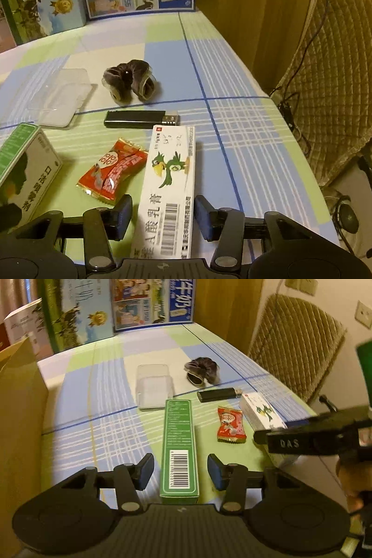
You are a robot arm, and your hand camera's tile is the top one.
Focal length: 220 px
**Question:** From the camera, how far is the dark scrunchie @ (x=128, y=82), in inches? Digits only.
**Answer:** 9.8

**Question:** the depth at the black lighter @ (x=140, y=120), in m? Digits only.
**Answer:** 0.234

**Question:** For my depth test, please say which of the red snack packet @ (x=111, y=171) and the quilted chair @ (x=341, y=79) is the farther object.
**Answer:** quilted chair

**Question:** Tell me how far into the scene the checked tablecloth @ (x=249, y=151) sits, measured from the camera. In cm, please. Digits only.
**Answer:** 21.0

